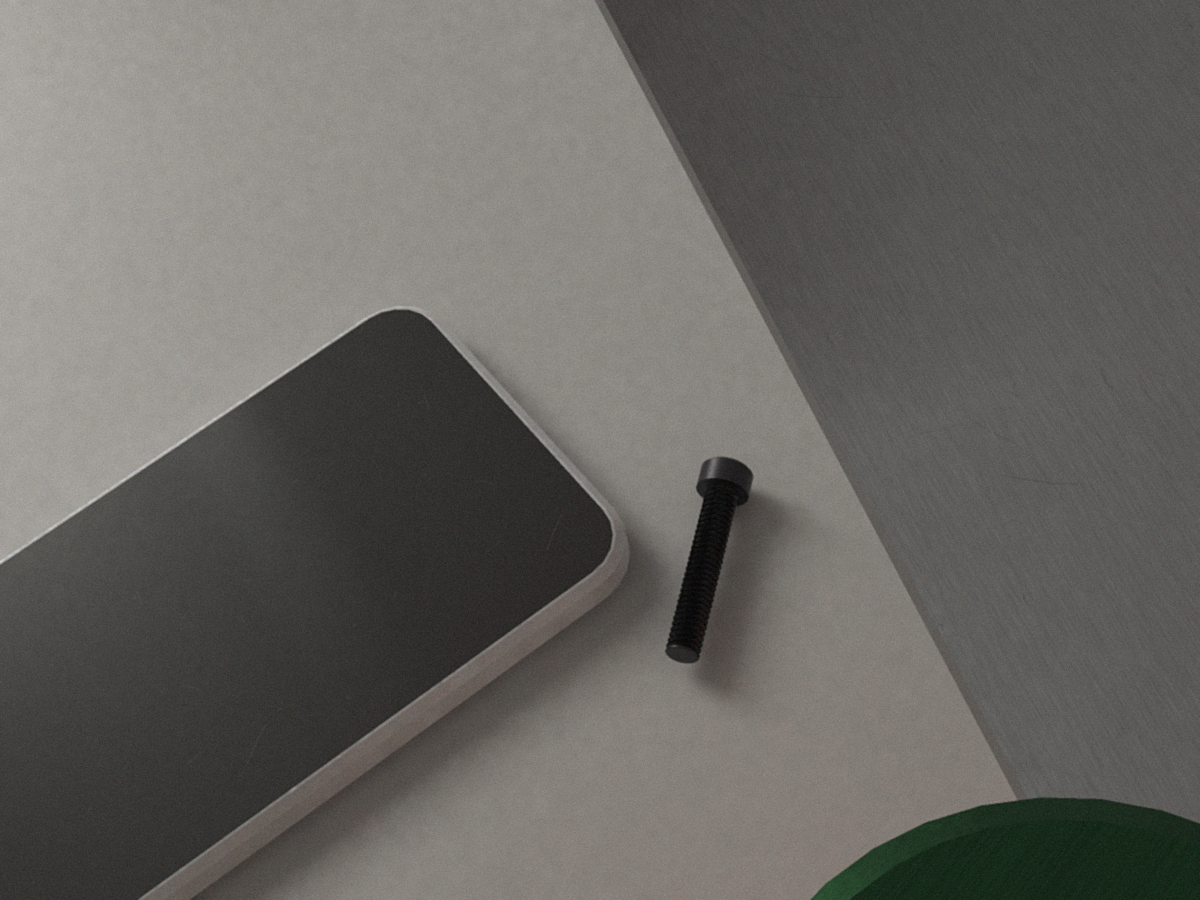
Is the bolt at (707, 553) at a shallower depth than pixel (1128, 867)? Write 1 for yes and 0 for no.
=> 0
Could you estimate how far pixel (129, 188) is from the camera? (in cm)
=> approximately 43.0cm
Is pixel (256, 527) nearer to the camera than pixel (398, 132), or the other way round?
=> pixel (256, 527)
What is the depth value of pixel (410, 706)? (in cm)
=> approximately 34.5cm
